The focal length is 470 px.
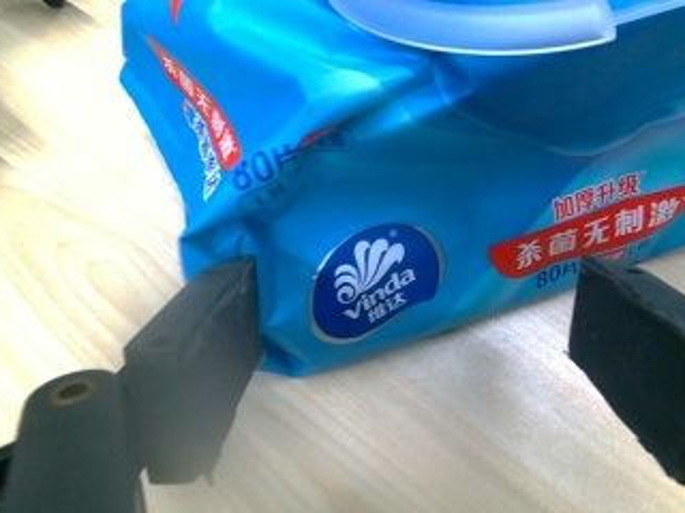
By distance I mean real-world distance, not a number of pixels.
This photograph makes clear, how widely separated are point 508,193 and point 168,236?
0.378 ft

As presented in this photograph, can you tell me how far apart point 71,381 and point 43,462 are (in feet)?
0.047

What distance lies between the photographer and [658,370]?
70mm

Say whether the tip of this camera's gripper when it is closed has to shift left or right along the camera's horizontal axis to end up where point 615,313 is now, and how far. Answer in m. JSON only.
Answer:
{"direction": "right", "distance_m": 0.032}

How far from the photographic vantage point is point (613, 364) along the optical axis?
0.266 ft

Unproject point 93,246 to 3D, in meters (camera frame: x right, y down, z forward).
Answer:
(-0.085, -0.003, 0.166)

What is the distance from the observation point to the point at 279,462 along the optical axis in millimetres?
136

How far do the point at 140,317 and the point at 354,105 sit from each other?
107mm

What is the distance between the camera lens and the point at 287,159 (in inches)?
3.16

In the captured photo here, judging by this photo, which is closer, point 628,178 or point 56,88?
point 628,178

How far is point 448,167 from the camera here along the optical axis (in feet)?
0.287

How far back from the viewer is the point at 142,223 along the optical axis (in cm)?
16.7

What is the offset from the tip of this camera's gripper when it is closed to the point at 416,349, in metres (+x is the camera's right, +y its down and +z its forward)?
(0.006, 0.022, 0.031)

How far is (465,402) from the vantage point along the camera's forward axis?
13.6cm

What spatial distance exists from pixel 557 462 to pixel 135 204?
160 millimetres

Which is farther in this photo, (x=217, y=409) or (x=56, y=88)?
(x=56, y=88)

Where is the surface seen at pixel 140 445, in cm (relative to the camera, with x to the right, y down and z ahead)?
(-2.9, 2.7, 6.8)

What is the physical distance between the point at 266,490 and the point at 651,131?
0.464ft

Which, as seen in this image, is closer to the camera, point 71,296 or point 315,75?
point 315,75

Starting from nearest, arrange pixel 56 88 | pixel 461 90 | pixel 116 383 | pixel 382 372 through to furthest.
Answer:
pixel 116 383
pixel 461 90
pixel 382 372
pixel 56 88

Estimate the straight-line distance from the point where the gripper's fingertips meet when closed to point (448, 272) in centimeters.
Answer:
1.6

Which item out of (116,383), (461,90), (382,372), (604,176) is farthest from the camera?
(382,372)

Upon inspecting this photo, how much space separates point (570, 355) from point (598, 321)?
0.044ft

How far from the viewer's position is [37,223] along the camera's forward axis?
17.1cm

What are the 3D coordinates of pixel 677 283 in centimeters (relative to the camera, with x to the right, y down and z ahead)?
(10.7, 0.9, 14.0)

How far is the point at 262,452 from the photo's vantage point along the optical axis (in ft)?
0.451

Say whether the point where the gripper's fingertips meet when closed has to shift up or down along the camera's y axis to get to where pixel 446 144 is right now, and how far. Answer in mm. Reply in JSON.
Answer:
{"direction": "up", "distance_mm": 27}
